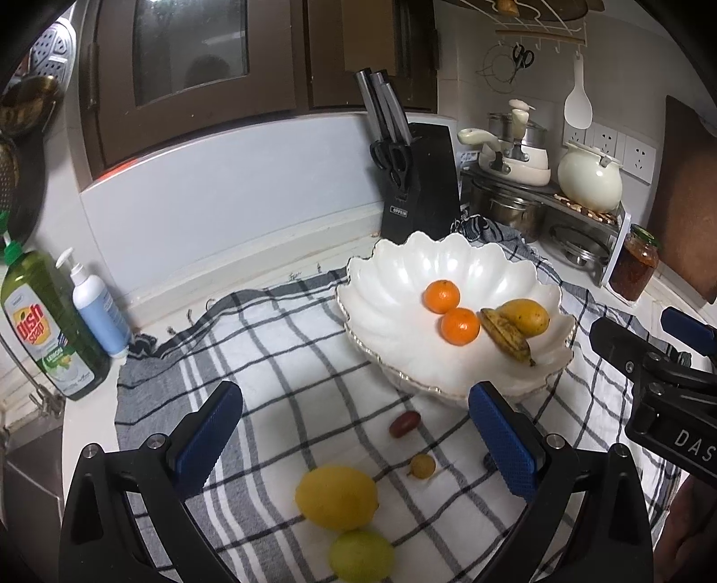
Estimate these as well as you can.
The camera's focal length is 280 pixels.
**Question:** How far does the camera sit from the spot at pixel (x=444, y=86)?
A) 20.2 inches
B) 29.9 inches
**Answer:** A) 20.2 inches

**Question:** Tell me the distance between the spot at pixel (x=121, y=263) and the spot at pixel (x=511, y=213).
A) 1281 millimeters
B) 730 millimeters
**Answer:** B) 730 millimeters

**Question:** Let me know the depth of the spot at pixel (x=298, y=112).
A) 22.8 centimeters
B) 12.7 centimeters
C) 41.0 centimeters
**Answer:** C) 41.0 centimeters

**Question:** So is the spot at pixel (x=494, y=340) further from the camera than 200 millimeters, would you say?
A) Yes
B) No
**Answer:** A) Yes

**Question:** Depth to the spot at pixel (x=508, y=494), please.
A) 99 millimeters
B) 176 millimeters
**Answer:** B) 176 millimeters

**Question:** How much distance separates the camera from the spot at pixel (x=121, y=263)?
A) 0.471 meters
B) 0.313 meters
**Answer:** B) 0.313 meters

